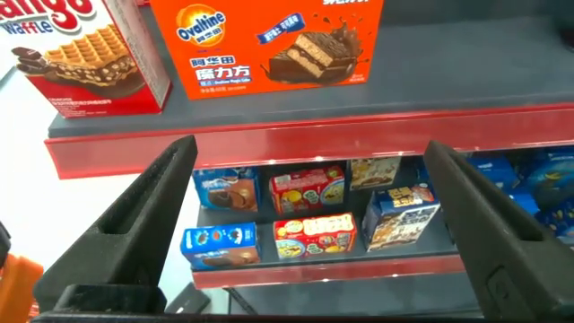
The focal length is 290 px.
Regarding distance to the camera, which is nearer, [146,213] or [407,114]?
[146,213]

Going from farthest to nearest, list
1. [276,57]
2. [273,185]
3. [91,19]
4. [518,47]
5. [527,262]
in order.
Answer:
[273,185]
[518,47]
[276,57]
[91,19]
[527,262]

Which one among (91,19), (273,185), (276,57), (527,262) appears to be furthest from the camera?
(273,185)

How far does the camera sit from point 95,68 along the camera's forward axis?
220 mm

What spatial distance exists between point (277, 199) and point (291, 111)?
0.346 m

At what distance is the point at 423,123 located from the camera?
0.826 ft

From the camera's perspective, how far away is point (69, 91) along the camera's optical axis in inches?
9.24

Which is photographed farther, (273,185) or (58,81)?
(273,185)

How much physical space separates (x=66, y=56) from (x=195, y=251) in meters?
0.364

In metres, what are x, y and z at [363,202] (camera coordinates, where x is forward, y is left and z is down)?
(0.609, -0.161, 0.076)

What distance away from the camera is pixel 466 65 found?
0.285 metres

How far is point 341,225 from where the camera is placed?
19.82 inches

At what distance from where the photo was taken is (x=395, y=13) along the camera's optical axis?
357 mm

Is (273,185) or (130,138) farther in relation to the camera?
(273,185)

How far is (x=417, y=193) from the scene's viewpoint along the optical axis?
47.1 centimetres

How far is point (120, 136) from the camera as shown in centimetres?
24.9

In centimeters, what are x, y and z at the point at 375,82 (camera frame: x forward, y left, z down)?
(27.3, -8.3, -7.7)

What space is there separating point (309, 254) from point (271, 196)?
0.157m

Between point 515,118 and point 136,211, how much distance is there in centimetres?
30.1

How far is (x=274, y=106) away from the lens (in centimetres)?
25.7

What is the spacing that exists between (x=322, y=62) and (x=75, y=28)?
0.181m

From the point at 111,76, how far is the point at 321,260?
0.440 metres

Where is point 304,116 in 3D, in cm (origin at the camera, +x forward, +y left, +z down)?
(25.5, -1.6, -4.3)
